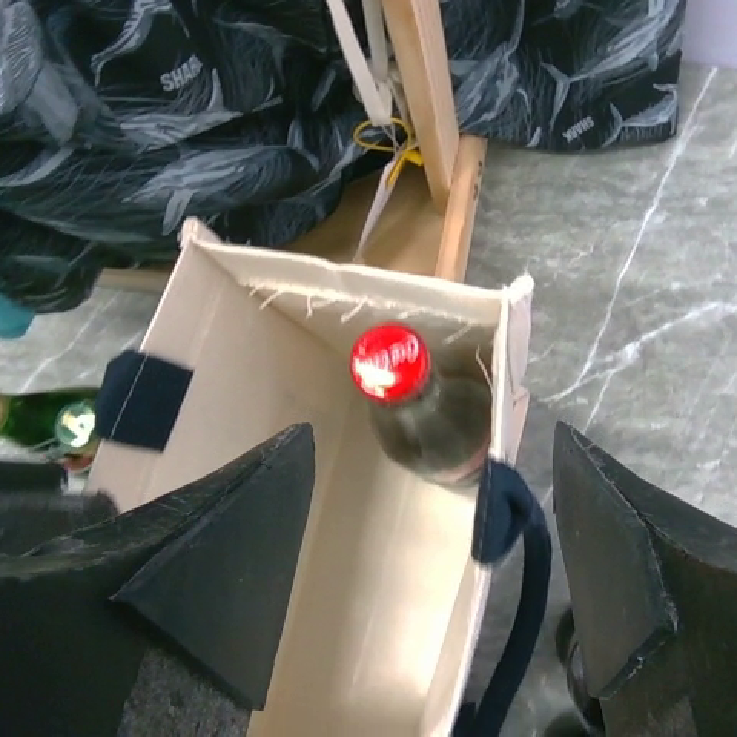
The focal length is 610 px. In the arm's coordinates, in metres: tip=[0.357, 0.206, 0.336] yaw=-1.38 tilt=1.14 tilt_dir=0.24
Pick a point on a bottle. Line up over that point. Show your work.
Bottle: pixel (430, 413)
Where the gripper would land: (495, 497)
Error right in the image ≈ -0.013 m
Error up in the image ≈ 0.022 m
Image right, in the arm's axes = (cos(yaw), sin(yaw)) = (cos(-1.38), sin(-1.38)) = (0.190, -0.982)
Image up, in the arm's axes = (-sin(yaw), cos(yaw)) = (0.982, 0.190)
Move = error right × image right + error up × image up = -0.013 × (0.190, -0.982) + 0.022 × (0.982, 0.190) = (0.019, 0.017) m
Target = tip + move = (0.357, 0.206) + (0.019, 0.017) = (0.376, 0.223) m
Distance to move = √(0.019² + 0.017²) = 0.025 m
Already lined up (within 0.02 m)? 0.025 ≥ 0.02, so no
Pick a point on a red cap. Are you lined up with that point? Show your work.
Red cap: pixel (389, 356)
Where the gripper would land: (495, 497)
Error right in the image ≈ -0.020 m
Error up in the image ≈ 0.032 m
Image right, in the arm's axes = (cos(yaw), sin(yaw)) = (cos(-1.38), sin(-1.38)) = (0.190, -0.982)
Image up, in the arm's axes = (-sin(yaw), cos(yaw)) = (0.982, 0.190)
Move = error right × image right + error up × image up = -0.020 × (0.190, -0.982) + 0.032 × (0.982, 0.190) = (0.028, 0.026) m
Target = tip + move = (0.357, 0.206) + (0.028, 0.026) = (0.385, 0.232) m
Distance to move = √(0.028² + 0.026²) = 0.038 m
Lined up (within 0.02 m)? 0.038 ≥ 0.02, so no
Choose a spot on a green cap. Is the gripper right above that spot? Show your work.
Green cap: pixel (76, 421)
Where the gripper would land: (495, 497)
Error right in the image ≈ -0.206 m
Error up in the image ≈ 0.030 m
Image right, in the arm's axes = (cos(yaw), sin(yaw)) = (cos(-1.38), sin(-1.38)) = (0.190, -0.982)
Image up, in the arm's axes = (-sin(yaw), cos(yaw)) = (0.982, 0.190)
Move = error right × image right + error up × image up = -0.206 × (0.190, -0.982) + 0.030 × (0.982, 0.190) = (-0.010, 0.208) m
Target = tip + move = (0.357, 0.206) + (-0.010, 0.208) = (0.347, 0.414) m
Distance to move = √((-0.010)² + 0.208²) = 0.208 m
Lined up (within 0.02 m)? 0.208 ≥ 0.02, so no
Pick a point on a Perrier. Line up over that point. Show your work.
Perrier: pixel (25, 421)
Where the gripper would land: (495, 497)
Error right in the image ≈ -0.265 m
Error up in the image ≈ 0.036 m
Image right, in the arm's axes = (cos(yaw), sin(yaw)) = (cos(-1.38), sin(-1.38)) = (0.190, -0.982)
Image up, in the arm's axes = (-sin(yaw), cos(yaw)) = (0.982, 0.190)
Move = error right × image right + error up × image up = -0.265 × (0.190, -0.982) + 0.036 × (0.982, 0.190) = (-0.015, 0.267) m
Target = tip + move = (0.357, 0.206) + (-0.015, 0.267) = (0.342, 0.473) m
Distance to move = √((-0.015)² + 0.267²) = 0.267 m
Already lined up (within 0.02 m)? 0.267 ≥ 0.02, so no
